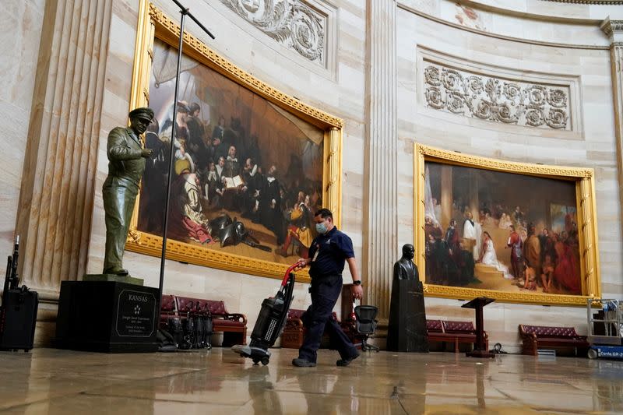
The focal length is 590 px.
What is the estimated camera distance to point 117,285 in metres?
6.29

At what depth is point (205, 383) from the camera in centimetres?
359

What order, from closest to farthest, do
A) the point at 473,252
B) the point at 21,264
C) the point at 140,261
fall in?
1. the point at 21,264
2. the point at 140,261
3. the point at 473,252

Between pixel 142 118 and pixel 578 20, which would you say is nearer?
pixel 142 118

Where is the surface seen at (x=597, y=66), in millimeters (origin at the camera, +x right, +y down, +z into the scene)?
(8428, -4151, 17469)

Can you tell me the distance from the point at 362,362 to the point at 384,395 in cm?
391

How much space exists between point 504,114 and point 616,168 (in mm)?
3453

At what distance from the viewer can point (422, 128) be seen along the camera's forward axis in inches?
605

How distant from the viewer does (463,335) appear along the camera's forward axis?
13.6 metres

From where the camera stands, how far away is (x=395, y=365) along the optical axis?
264 inches

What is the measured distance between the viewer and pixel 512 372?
6320mm

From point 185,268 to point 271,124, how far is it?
148 inches

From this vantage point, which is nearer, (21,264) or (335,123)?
(21,264)

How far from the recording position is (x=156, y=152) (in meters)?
9.17

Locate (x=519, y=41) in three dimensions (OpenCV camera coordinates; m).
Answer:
(6.05, -4.83, 17.28)

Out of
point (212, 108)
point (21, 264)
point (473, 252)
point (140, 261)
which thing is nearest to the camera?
point (21, 264)

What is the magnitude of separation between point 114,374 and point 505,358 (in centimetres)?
870

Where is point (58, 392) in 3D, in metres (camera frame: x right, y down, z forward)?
(-1.19, 0.87, 2.79)

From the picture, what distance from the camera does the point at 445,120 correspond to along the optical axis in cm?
1587

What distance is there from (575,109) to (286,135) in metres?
9.58

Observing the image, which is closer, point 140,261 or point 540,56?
point 140,261

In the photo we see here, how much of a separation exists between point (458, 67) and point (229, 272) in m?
9.68

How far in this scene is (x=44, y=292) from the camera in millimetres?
6754
